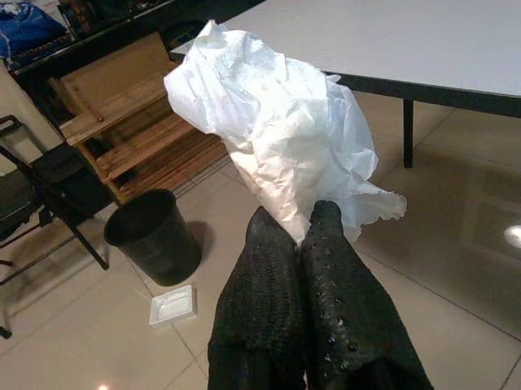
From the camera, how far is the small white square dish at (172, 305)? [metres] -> About 1.017 m.
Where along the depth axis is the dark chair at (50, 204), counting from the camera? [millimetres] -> About 1146 mm.
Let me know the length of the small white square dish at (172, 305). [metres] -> About 0.150 m.
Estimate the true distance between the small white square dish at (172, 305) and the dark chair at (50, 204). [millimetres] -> About 569 mm.
